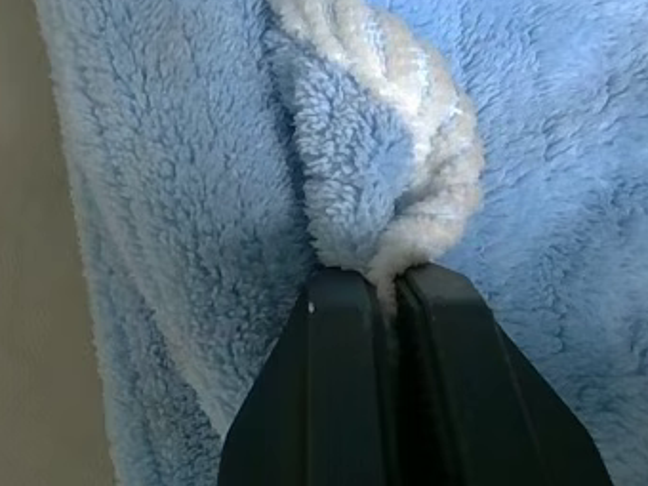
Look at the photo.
Question: Point to the towel, then give the depth in metres. Not visible? Then just say "missing".
Answer: (x=382, y=195), 0.090 m

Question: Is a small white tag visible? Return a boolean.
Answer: false

